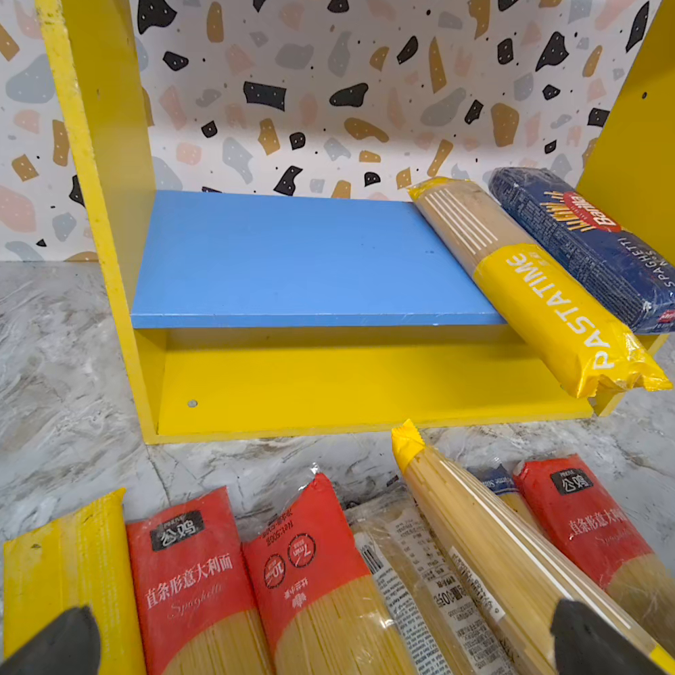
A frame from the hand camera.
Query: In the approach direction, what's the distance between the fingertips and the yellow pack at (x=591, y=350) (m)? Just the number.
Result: 0.232
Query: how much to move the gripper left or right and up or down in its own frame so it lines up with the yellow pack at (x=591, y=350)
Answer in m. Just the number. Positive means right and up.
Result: 0.190, -0.041
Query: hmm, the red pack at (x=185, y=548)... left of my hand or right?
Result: left
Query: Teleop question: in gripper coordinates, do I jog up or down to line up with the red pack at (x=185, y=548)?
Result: down
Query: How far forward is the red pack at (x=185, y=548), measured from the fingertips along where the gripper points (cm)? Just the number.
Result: 18.8
